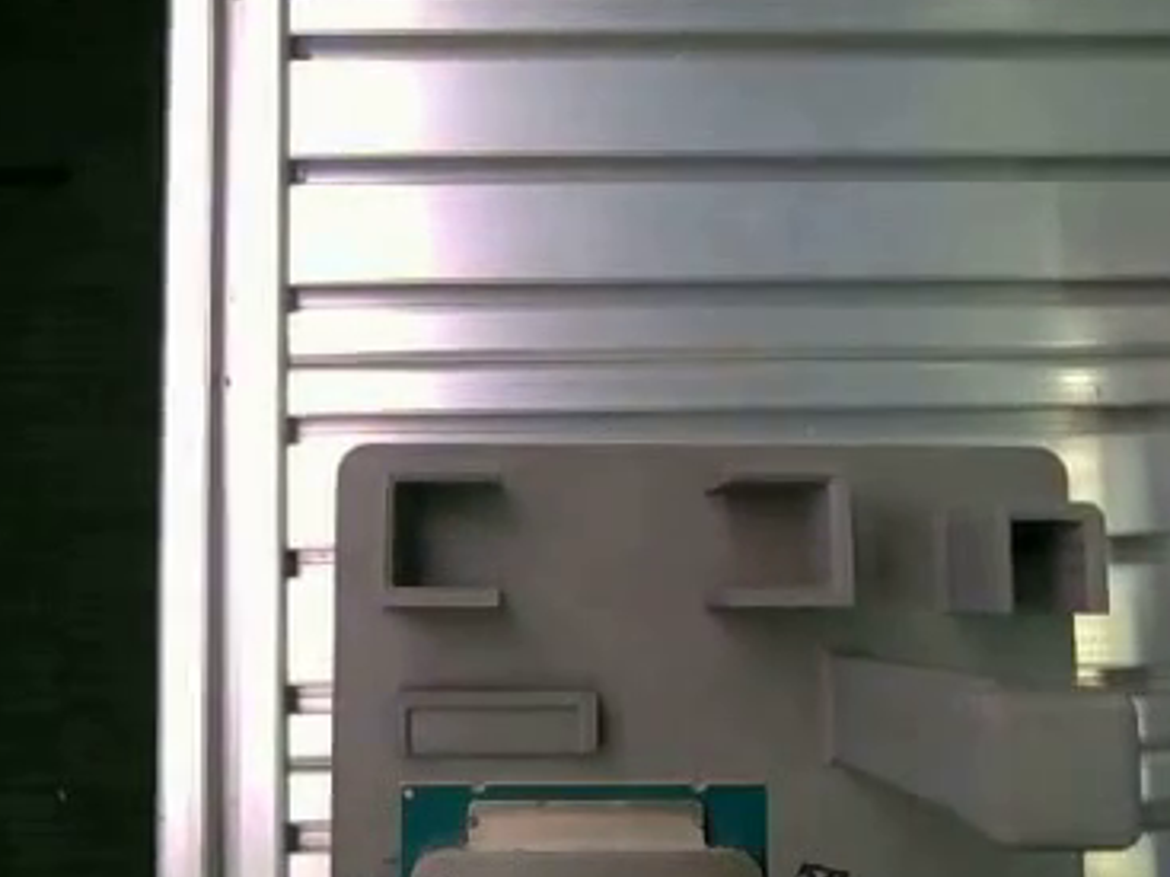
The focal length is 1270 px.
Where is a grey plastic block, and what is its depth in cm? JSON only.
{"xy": [1031, 763], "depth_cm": 22.9}
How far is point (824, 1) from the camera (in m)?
0.40
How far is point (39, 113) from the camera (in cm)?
122.7
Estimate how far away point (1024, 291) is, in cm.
39.0
